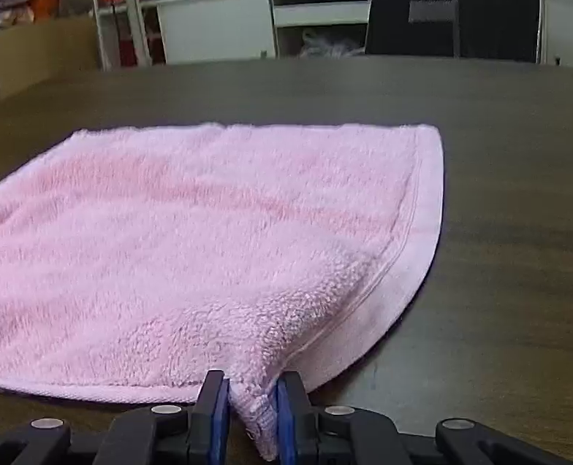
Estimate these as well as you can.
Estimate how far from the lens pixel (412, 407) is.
Approx. 16.6 cm.
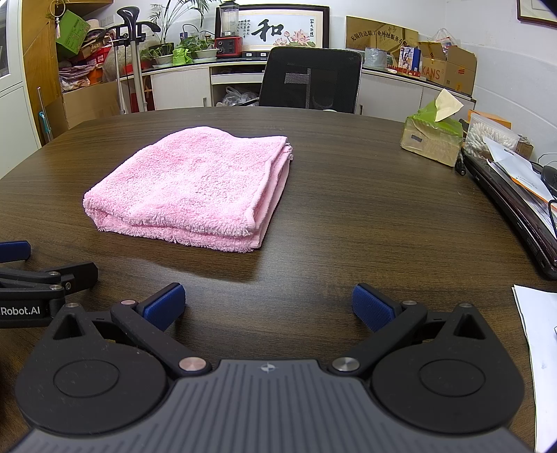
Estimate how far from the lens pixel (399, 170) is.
Approx. 28.4 cm.
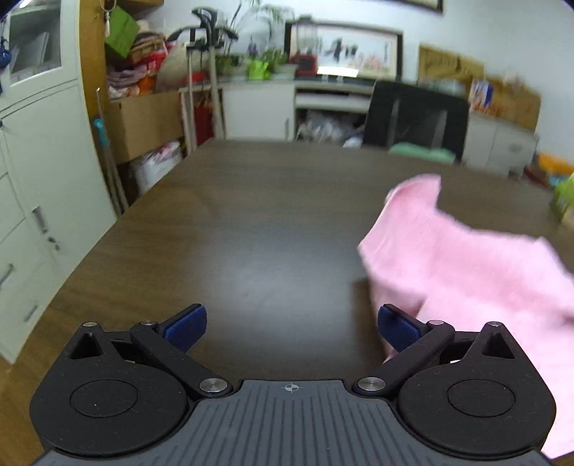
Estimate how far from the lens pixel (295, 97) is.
Approx. 127.5 cm.
